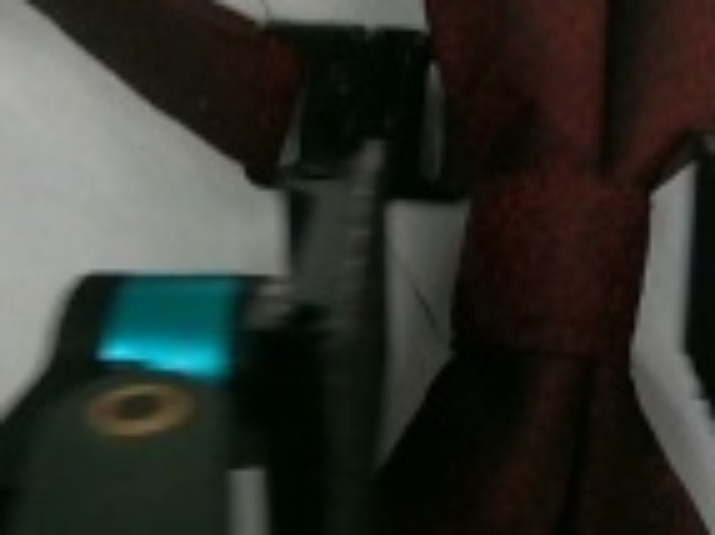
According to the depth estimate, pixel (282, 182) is 10.2 cm from the camera.
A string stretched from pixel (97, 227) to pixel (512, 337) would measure 5.4 cm.
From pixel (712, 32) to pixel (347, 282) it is 4.4 cm.
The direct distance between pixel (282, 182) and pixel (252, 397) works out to 3.6 cm.
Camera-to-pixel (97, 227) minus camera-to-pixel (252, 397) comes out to 5.1 cm.
